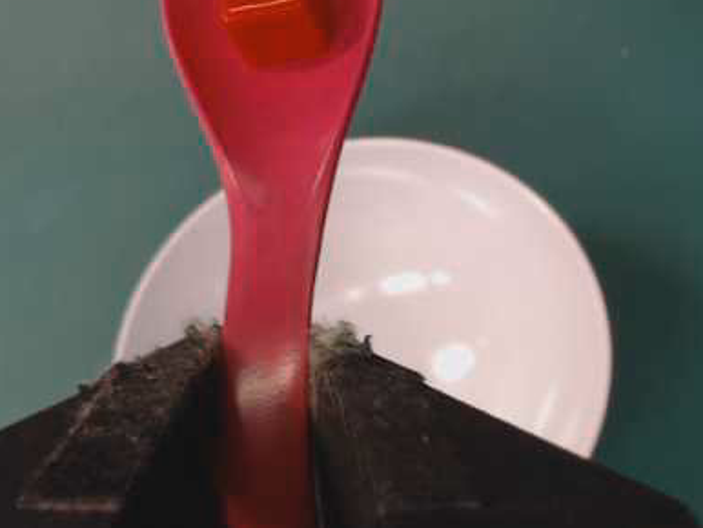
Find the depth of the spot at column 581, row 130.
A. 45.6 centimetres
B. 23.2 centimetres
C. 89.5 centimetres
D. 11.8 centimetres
A
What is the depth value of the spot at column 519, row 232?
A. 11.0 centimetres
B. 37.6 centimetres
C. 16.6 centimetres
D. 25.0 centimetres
B
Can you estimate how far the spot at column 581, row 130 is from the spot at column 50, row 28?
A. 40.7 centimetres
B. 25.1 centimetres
B
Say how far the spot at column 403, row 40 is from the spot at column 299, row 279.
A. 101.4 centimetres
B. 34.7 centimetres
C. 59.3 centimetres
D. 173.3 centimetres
B
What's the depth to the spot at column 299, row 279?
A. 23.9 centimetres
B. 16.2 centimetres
B
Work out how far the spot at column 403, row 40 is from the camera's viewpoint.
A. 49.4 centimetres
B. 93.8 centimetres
A
